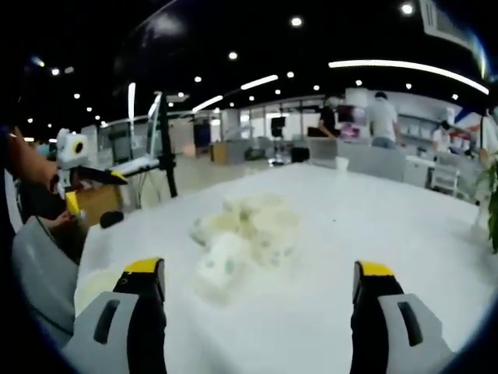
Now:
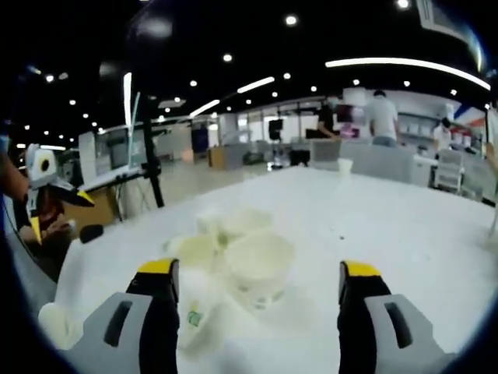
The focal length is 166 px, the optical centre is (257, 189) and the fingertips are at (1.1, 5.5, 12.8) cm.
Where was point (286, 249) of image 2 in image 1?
[294, 232]
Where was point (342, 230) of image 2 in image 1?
[341, 221]
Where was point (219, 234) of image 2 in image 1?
[241, 213]
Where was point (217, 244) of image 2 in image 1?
[239, 221]
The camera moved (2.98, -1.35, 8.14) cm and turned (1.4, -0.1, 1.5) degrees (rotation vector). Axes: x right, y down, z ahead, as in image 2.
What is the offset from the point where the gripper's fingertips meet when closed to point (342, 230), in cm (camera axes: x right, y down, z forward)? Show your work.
Same point in image 1: (341, 221)
Lens distortion: too large to triangulate
Depth ≈ 32.0 cm
Right of the camera ≈ 18.7 cm
Down from the camera ≈ 8.9 cm
Offset = (right, down, depth) - fingertips = (18.7, 8.9, 32.0) - (1.1, 5.5, 12.8) = (17.6, 3.4, 19.2) cm
Would the fingertips close on that exact spot? no
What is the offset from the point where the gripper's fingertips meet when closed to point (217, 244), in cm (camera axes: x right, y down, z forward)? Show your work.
Same point in image 1: (239, 221)
Lens distortion: too large to triangulate
Depth ≈ 23.2 cm
Right of the camera ≈ -5.9 cm
Down from the camera ≈ 8.1 cm
Offset = (right, down, depth) - fingertips = (-5.9, 8.1, 23.2) - (1.1, 5.5, 12.8) = (-7.0, 2.6, 10.4) cm
Would the fingertips close on that exact spot? no
